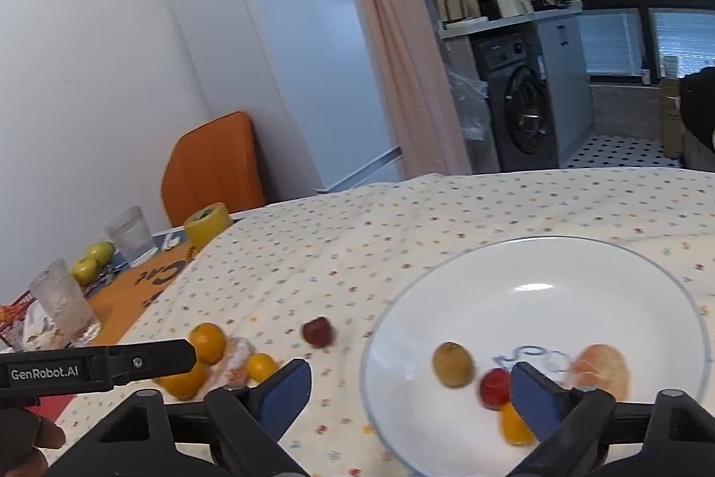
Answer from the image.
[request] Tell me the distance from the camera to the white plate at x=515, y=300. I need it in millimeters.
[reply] 290
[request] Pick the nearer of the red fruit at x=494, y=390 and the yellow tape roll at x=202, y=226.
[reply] red fruit
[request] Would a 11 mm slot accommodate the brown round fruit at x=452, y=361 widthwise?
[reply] No.
